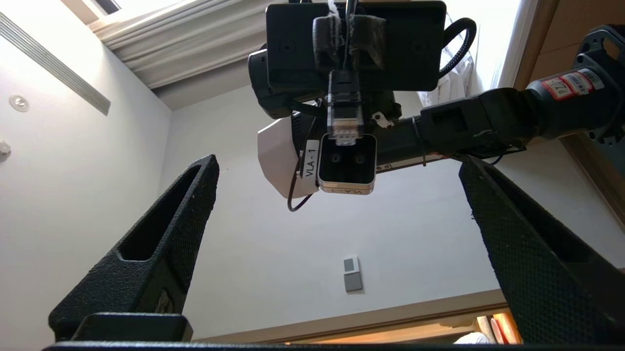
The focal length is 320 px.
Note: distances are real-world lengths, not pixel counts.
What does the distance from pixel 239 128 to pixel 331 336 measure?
1.601 meters

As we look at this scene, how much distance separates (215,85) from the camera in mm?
2670

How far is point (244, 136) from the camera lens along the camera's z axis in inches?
94.35

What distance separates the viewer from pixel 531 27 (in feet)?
3.394

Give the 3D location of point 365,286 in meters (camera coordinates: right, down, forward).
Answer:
(0.271, 0.560, 1.617)

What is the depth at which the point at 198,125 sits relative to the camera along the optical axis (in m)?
2.610

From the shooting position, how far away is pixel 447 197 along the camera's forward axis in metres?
1.709

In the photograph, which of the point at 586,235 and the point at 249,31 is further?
the point at 249,31

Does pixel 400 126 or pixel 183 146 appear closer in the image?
pixel 400 126

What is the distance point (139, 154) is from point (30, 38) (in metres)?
0.870

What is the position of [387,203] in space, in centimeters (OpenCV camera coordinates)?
(42.6, 14.9, 180.1)

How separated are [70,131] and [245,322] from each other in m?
1.473

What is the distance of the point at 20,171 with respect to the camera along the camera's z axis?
151.8cm

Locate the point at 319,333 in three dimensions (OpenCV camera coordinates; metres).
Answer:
(0.034, 0.789, 1.588)

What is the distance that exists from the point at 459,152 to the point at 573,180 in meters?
1.524

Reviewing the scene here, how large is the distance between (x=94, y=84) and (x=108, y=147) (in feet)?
1.420

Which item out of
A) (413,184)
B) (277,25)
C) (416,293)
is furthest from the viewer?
(413,184)

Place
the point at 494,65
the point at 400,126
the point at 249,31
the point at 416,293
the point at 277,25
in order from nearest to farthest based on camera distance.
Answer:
the point at 277,25 → the point at 400,126 → the point at 494,65 → the point at 416,293 → the point at 249,31

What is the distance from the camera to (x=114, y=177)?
203.4 centimetres

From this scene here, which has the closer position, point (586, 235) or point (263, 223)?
point (586, 235)

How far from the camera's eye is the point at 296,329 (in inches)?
63.65

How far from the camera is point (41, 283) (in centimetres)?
149.5

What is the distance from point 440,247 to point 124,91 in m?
2.351
